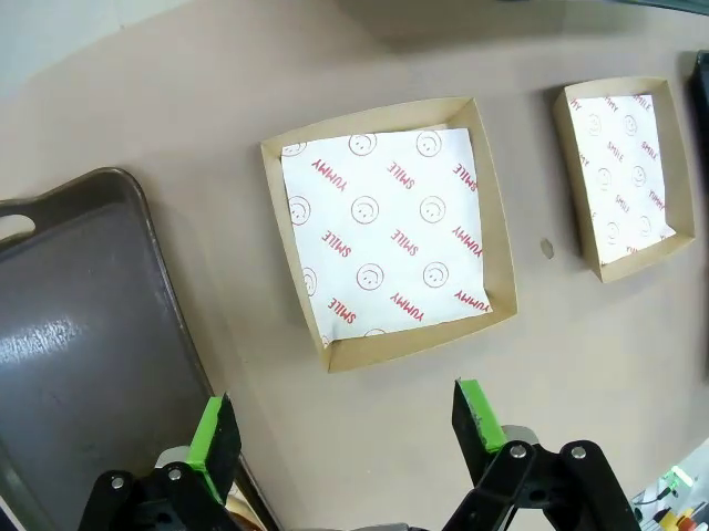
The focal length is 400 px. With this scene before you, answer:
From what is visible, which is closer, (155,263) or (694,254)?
(155,263)

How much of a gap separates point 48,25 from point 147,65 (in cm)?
11.2

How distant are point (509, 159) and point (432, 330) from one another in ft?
0.437

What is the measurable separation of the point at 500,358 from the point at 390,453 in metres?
0.112

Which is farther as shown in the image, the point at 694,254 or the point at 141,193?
the point at 694,254

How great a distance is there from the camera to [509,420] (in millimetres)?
301

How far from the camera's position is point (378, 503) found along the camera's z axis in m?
0.298

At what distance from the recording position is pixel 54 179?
226mm

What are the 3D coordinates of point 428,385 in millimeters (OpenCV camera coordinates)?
(59, 83, 284)

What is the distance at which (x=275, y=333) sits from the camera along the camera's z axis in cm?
26.3

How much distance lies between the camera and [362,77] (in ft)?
0.801

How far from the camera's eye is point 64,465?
255mm

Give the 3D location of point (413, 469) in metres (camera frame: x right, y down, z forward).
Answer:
(0.053, 0.159, 0.296)

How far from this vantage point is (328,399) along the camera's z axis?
276mm

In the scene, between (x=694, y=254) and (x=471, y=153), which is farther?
(x=694, y=254)

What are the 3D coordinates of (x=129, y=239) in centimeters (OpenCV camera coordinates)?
(-14.3, -2.2, 23.6)

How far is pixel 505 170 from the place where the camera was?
26.6 cm

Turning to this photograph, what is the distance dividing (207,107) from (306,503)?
305 millimetres

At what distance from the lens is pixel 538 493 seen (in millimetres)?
84

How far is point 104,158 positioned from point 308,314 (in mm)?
174

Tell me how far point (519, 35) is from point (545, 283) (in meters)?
0.194
